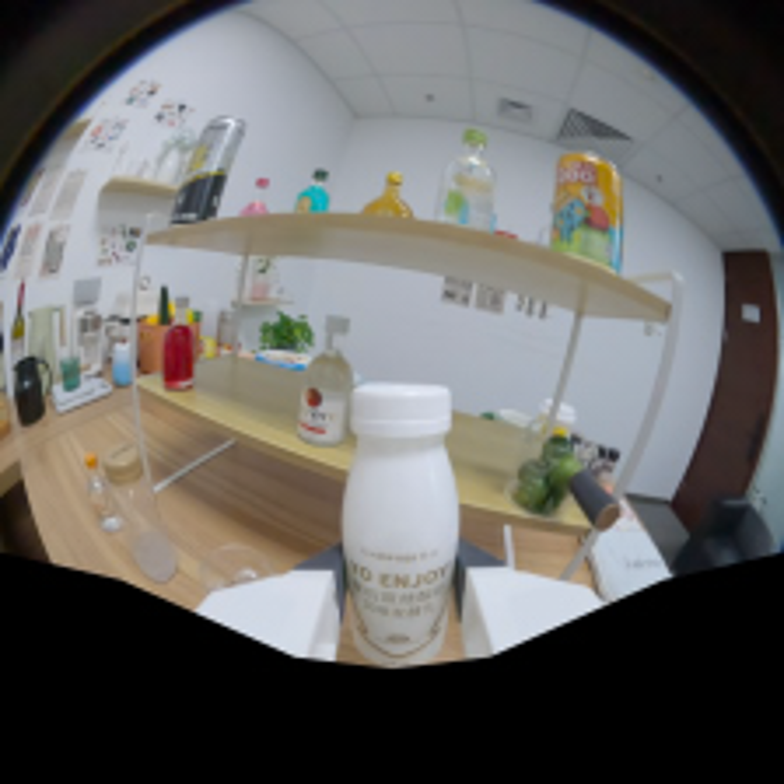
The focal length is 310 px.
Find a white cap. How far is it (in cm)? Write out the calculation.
Position in the image: (376, 411)
Edge pixels: (351, 409), (449, 409)
Apparent size = 449 - 351 = 98 px
Physical size: about 3.3 cm
Distance = focal length * physical size / apparent size = 310 * 3.3 / 98 = 10.4 cm
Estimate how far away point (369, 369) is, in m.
2.148
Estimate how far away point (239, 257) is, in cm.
128.1
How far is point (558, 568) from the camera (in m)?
0.322
